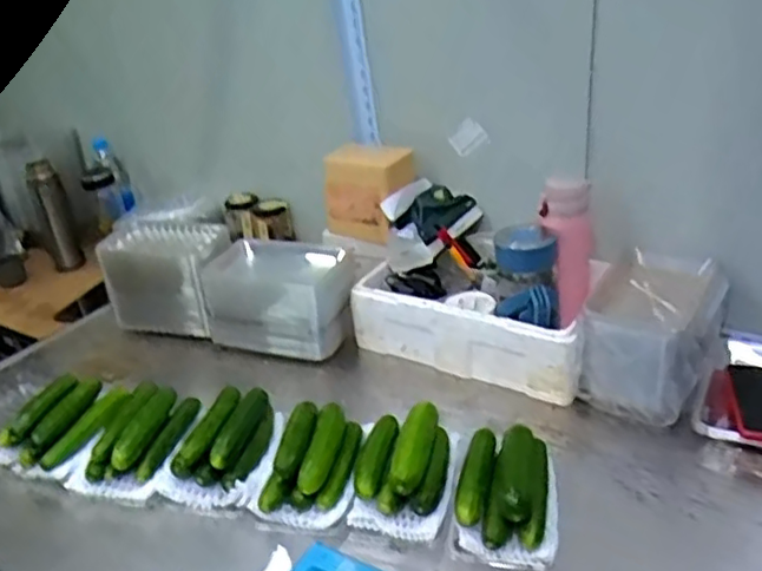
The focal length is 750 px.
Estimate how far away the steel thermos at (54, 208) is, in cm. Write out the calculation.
Opposite edges: (36, 160), (69, 271)
Physical span across the line of sight ≈ 24.7 cm
Span in the image = sqrt((69 - 36)^2 + (271 - 160)^2) = 116 px
Depth = focal length * physical span / span in the image = 750 * 24.7 / 116 = 159.7 cm
